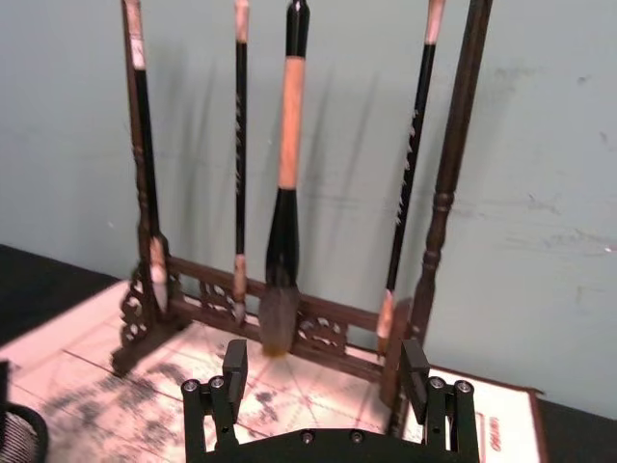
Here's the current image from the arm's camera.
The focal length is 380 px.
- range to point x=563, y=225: 32.2 centimeters
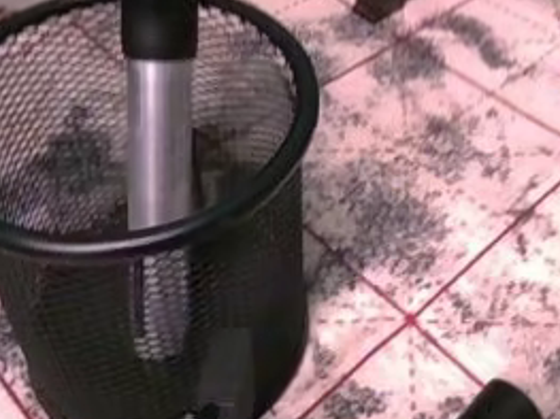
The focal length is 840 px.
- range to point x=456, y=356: 25.6 centimeters
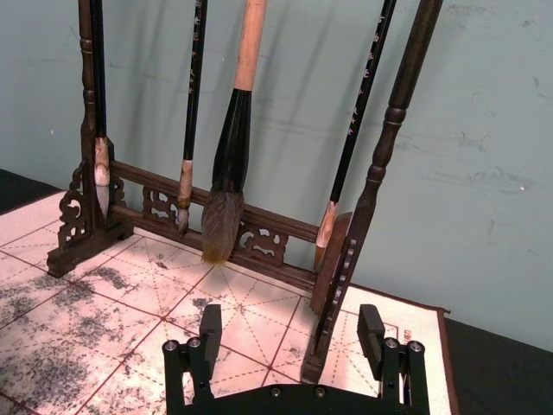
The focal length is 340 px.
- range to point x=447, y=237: 35.4 centimeters
